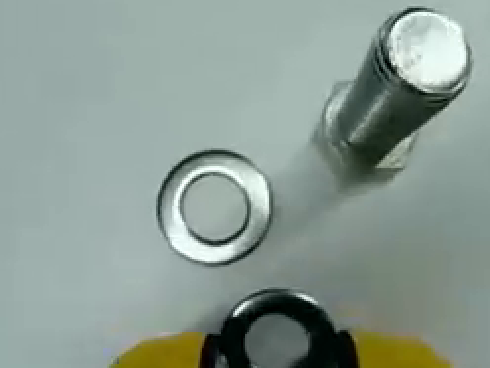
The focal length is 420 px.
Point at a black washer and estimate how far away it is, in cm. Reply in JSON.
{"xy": [287, 301], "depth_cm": 12.6}
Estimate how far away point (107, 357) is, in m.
0.124
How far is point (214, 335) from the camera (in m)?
0.118
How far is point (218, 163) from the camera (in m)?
0.135
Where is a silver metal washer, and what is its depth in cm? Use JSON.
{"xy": [230, 167], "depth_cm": 13.5}
